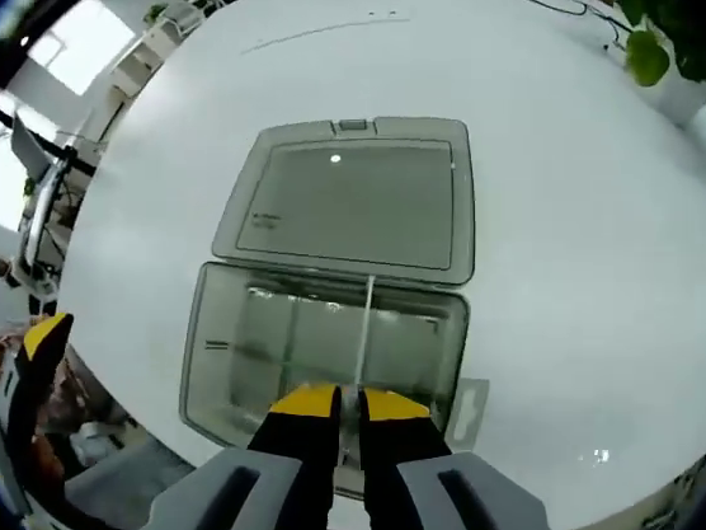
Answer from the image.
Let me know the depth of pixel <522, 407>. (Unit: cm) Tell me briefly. It's about 12.9 centimeters away.
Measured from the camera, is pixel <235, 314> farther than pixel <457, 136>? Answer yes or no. yes
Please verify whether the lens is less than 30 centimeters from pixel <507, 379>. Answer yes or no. yes
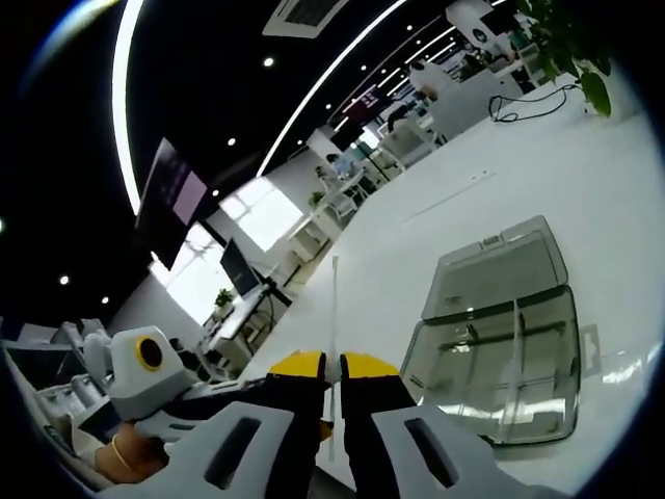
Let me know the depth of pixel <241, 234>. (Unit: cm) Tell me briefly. It's about 489.2 centimeters away.
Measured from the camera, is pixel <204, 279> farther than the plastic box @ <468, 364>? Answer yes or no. yes
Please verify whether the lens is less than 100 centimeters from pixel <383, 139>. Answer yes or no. no
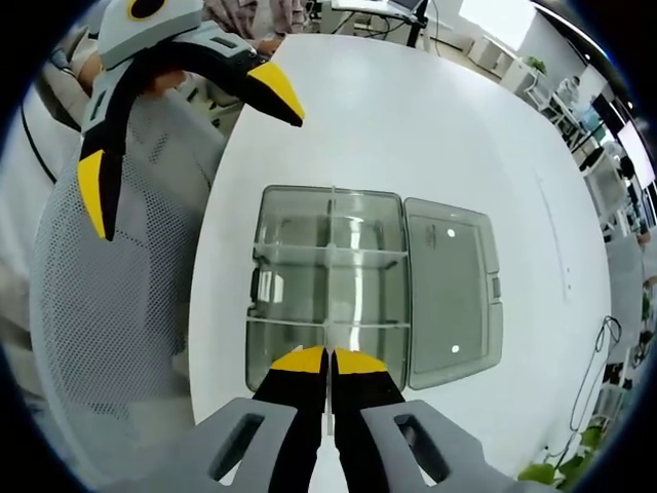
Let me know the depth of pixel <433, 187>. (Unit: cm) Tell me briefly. It's about 23.4 centimeters away.
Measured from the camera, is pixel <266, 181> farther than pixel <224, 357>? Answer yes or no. yes
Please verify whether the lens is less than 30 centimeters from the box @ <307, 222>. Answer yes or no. yes
